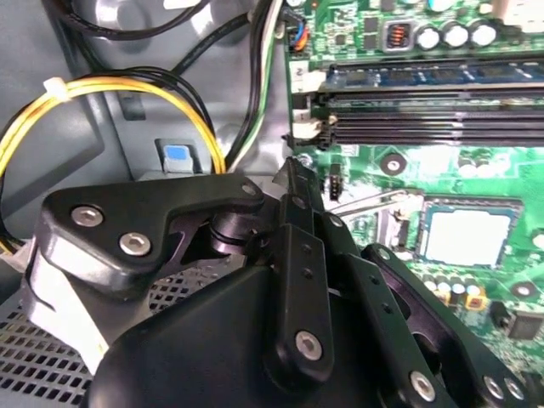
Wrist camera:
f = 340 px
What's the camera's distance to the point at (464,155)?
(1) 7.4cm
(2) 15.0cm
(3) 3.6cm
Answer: (2)
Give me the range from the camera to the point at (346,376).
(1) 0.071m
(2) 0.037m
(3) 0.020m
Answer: (1)
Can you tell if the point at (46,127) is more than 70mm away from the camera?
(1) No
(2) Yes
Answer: (2)
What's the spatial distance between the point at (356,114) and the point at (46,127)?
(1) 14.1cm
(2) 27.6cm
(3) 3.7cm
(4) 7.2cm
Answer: (1)
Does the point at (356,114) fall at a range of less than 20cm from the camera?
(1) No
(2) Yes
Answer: (2)
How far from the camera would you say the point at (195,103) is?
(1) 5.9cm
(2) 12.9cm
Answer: (2)
